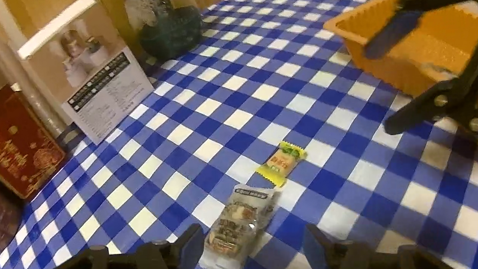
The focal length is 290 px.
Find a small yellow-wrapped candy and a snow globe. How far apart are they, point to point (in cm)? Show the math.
Small yellow-wrapped candy: at (282, 165), depth ≈ 27.2 cm
Snow globe: at (165, 18), depth ≈ 42.4 cm
Offset in the image plane ≈ 30.2 cm
Depth offset = 42.4 - 27.2 = 15.2 cm
Total distance = sqrt(offset in the image plane^2 + depth offset^2) = sqrt(30.2^2 + 15.2^2) = 33.8 cm
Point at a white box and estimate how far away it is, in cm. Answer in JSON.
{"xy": [88, 71], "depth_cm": 33.7}
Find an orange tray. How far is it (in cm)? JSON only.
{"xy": [415, 44], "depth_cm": 35.8}
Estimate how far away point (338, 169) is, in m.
0.266
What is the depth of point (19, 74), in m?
0.351
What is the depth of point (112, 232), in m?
0.284
